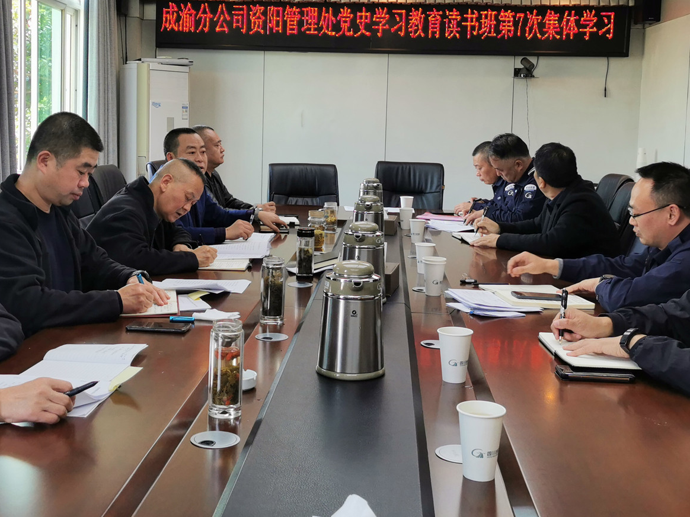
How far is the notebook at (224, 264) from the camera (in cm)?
368.7
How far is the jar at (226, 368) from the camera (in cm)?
176.1
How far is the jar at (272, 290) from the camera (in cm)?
254.2
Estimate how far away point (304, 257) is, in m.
3.30
